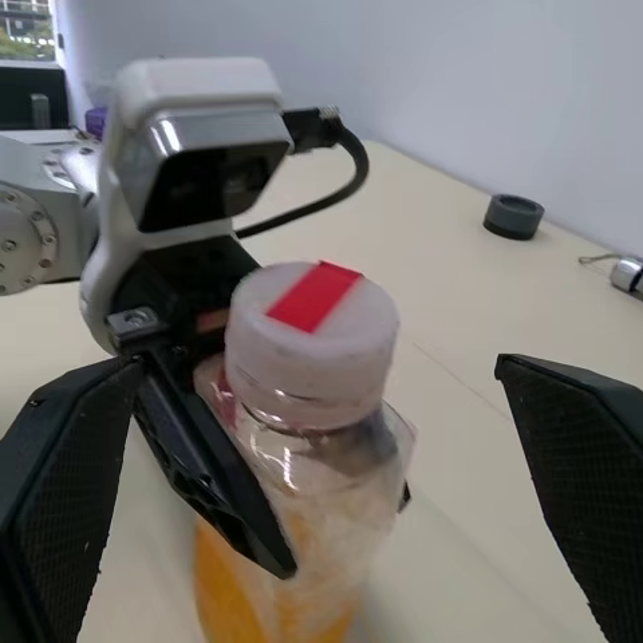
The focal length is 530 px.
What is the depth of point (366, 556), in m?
0.146
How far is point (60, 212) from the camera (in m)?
0.220
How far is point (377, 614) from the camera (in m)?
0.240
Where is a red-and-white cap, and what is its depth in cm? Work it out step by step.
Location: (312, 323)
Edges: (226, 329), (391, 359)
Apparent size = √((391 - 226)² + (359 - 329)²) = 168 px
Physical size ≈ 3.8 cm
Depth = focal length · physical size / apparent size = 530 · 3.8 / 168 = 12.0 cm
